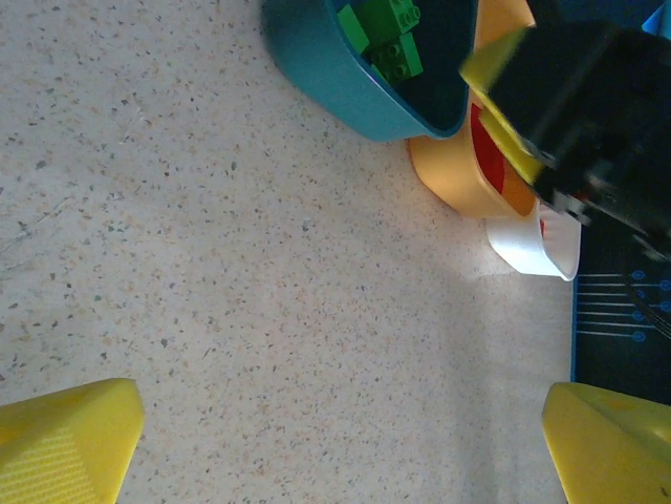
1. The distance from the gripper fingertips to the green lego at (385, 20) is what (inches)?
Around 11.6 in
